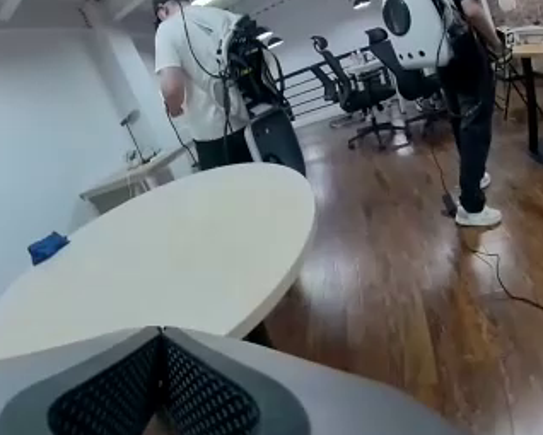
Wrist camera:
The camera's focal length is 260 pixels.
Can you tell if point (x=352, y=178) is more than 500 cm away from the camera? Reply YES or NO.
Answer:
NO
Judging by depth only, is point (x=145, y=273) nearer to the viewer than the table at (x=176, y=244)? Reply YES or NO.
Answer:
YES
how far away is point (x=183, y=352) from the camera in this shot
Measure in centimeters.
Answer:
9
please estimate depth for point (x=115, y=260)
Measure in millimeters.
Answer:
517
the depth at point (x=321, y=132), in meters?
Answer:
3.76
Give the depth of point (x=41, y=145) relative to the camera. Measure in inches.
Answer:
61
